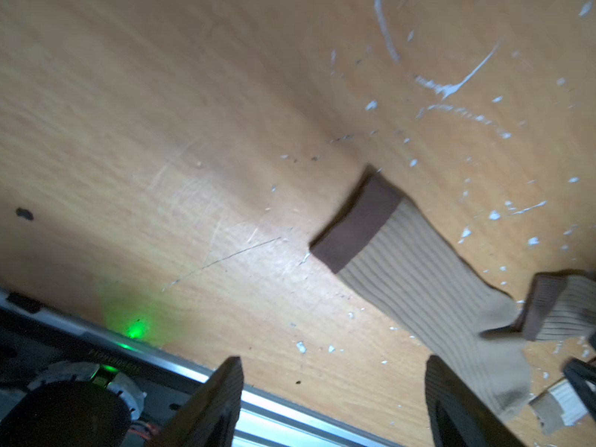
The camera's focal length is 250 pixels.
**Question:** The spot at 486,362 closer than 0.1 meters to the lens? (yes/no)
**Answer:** no

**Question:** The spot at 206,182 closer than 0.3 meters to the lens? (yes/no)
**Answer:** yes

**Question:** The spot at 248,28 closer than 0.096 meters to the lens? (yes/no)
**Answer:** no

